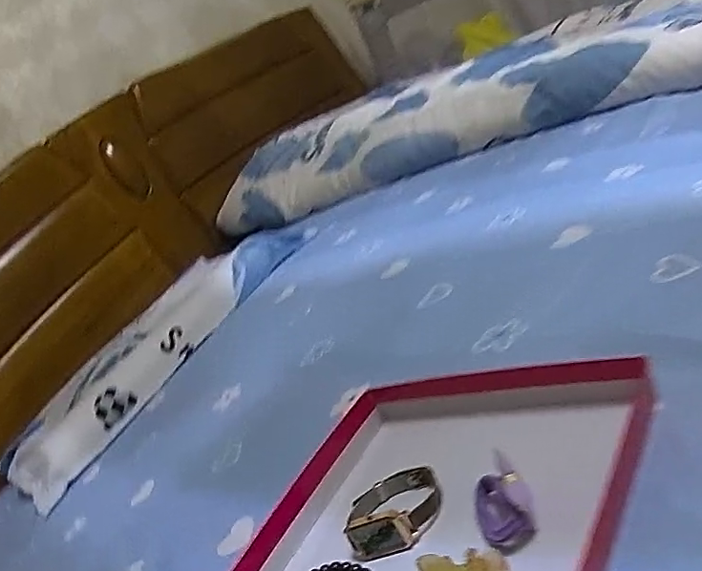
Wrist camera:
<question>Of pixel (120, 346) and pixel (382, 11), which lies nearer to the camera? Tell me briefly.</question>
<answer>Closer: pixel (120, 346)</answer>
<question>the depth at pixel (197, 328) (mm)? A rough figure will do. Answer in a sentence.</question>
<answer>The depth is 1013 mm.</answer>
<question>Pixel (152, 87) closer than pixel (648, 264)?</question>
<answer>Nope</answer>
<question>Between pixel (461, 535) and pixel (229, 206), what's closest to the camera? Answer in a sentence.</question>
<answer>The closer one is pixel (461, 535).</answer>
